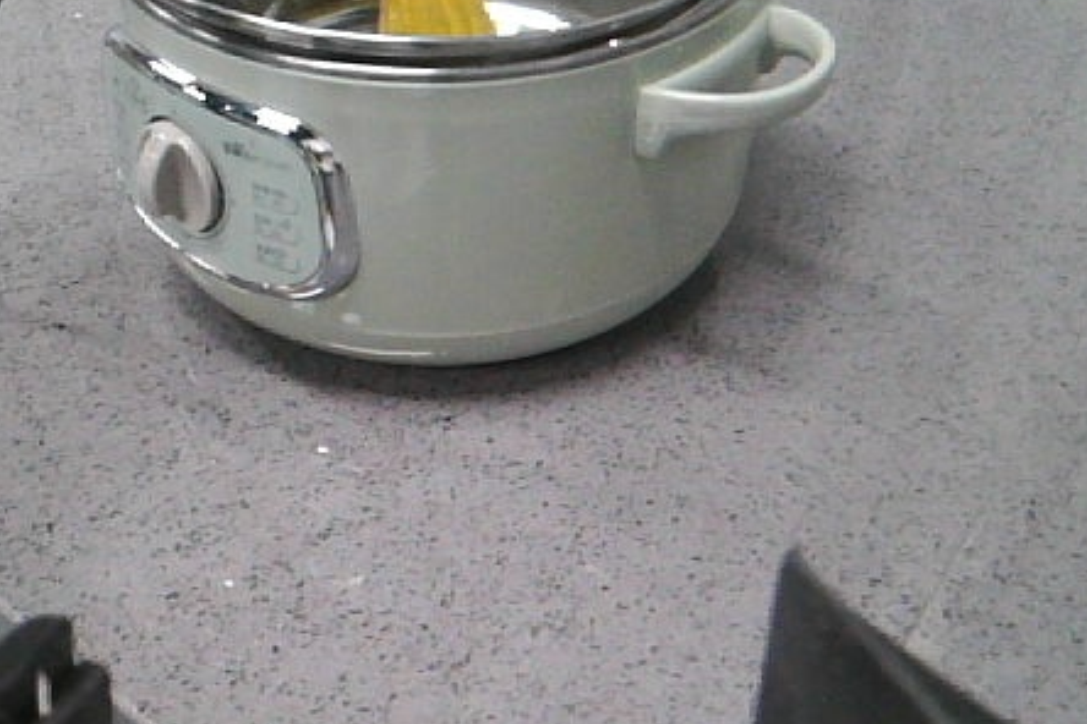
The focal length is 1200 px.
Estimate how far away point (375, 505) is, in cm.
40.8
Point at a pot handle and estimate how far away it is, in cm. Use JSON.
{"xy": [674, 111], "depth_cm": 36.5}
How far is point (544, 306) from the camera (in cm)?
41.1
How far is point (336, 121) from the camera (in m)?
0.362
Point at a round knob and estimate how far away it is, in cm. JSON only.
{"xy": [175, 172], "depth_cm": 39.5}
